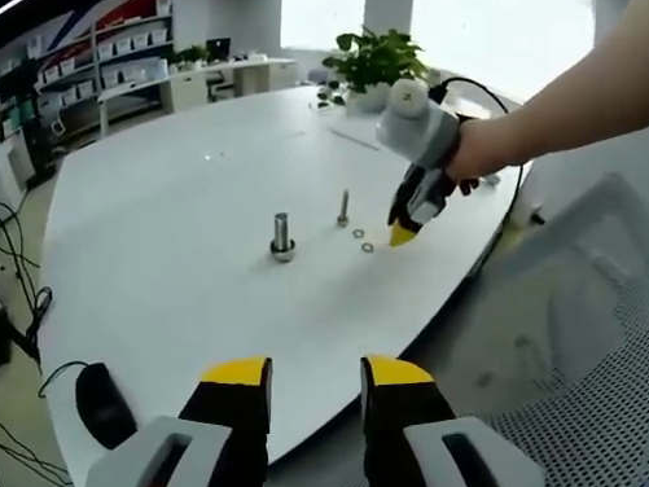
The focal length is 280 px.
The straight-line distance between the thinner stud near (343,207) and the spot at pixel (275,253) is thirteen centimetres.
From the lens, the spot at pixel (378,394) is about eight centimetres away.
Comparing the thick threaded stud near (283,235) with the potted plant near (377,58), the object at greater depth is the potted plant.
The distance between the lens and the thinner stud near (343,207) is forty-three centimetres.
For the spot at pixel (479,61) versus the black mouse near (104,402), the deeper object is the spot at pixel (479,61).
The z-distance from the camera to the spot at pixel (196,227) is forty-two centimetres.
